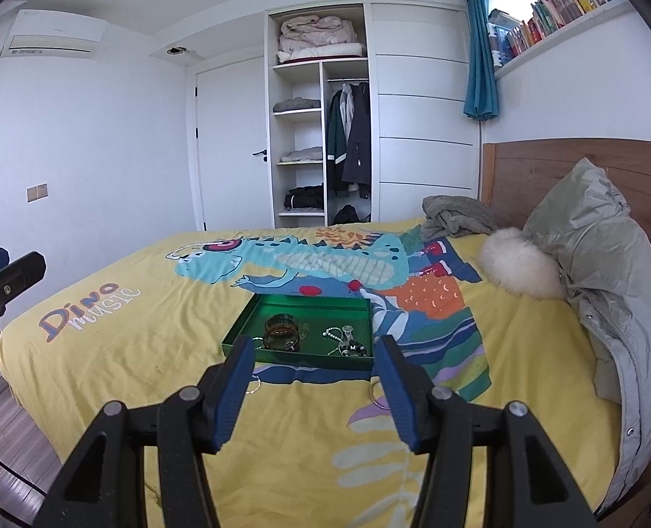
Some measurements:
The distance from the camera to point [269, 277] is 0.87 metres.
Of point [462, 77] and point [202, 169], the lower depth value goes to point [462, 77].
The camera's distance to point [308, 125] comes out to 2.15 metres.
Looking through the camera, point [386, 133] is about 1.58 metres away.
Of point [302, 103] and point [467, 71], the one sitting further away is point [302, 103].
The segment joining point [462, 77] and point [386, 133] has a length of 0.69 metres.
